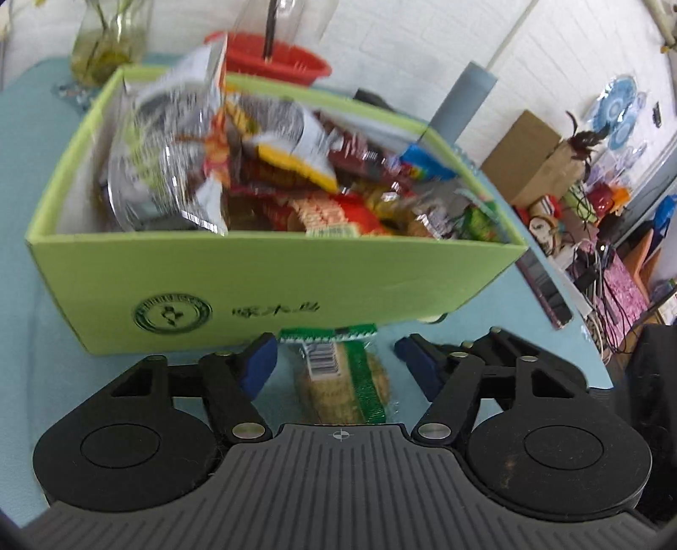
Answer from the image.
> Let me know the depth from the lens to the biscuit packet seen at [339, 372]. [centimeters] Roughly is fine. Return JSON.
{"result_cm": 17}
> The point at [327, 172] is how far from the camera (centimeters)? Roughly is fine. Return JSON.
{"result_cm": 17}
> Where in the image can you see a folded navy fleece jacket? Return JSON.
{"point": null}
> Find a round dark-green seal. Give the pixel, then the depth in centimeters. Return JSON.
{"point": [172, 315], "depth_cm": 12}
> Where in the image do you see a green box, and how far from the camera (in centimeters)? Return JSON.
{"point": [271, 292], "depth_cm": 13}
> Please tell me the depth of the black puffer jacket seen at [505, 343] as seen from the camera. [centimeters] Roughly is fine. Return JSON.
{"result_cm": null}
